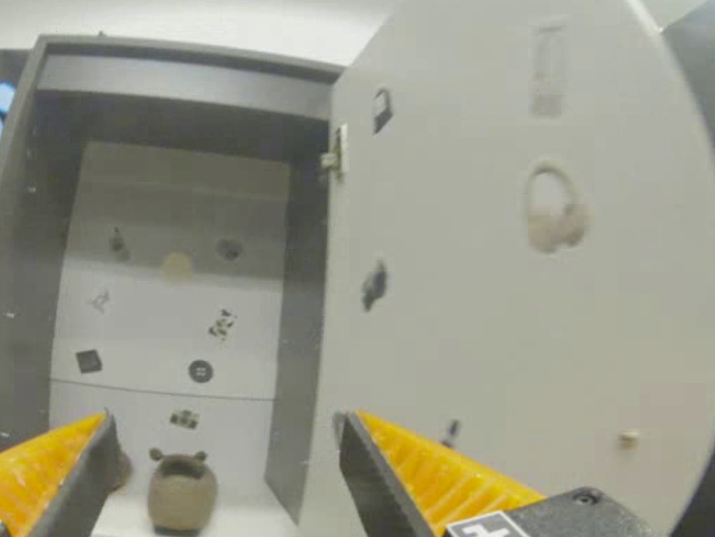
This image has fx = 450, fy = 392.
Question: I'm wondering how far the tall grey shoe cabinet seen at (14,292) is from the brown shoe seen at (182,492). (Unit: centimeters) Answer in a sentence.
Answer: The estimated distance from the tall grey shoe cabinet seen at (14,292) to the brown shoe seen at (182,492) is 33.8 centimetres.

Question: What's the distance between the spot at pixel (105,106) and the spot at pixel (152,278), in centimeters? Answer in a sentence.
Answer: A string stretched from the spot at pixel (105,106) to the spot at pixel (152,278) would measure 31.3 centimetres.

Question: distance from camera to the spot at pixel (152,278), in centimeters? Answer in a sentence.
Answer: In this image, the depth of the spot at pixel (152,278) is roughly 64.0 centimetres.

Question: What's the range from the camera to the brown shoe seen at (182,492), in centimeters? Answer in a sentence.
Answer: The brown shoe seen at (182,492) lies at roughly 43.2 centimetres from the camera.

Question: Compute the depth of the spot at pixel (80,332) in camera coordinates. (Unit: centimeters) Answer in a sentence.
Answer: Along the camera's viewing axis, the spot at pixel (80,332) is 58.0 centimetres out.

